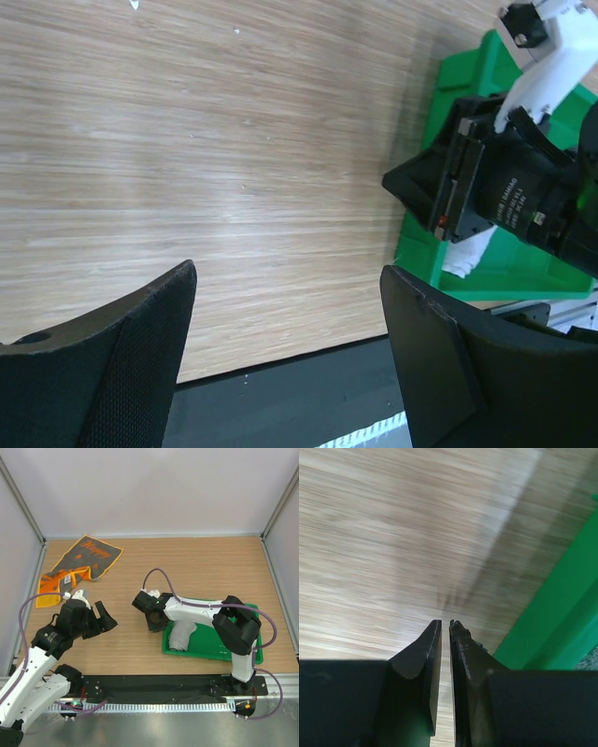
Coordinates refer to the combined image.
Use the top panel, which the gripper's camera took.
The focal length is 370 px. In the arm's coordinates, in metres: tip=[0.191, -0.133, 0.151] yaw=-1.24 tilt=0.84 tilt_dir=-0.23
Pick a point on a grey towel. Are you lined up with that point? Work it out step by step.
Grey towel: at (467, 260)
Where the gripper would land if it went straight down: (194, 219)
Error right in the picture ≈ 0.251 m
Error up in the picture ≈ -0.055 m
Picture right, in the arm's axes = (cos(yaw), sin(yaw)) = (cos(-1.24), sin(-1.24)) = (0.325, -0.946)
Picture up, in the arm's axes = (-sin(yaw), cos(yaw)) = (0.946, 0.325)
Move = error right * picture right + error up * picture up = 0.251 * (0.325, -0.946) + (-0.055) * (0.946, 0.325) = (0.030, -0.255) m
New position = tip + move = (0.191, -0.133) + (0.030, -0.255) = (0.221, -0.388) m
Distance to move = sqrt(0.030^2 + (-0.255)^2) = 0.257 m
Lined up (within 0.02 m)? 0.257 >= 0.02, so no
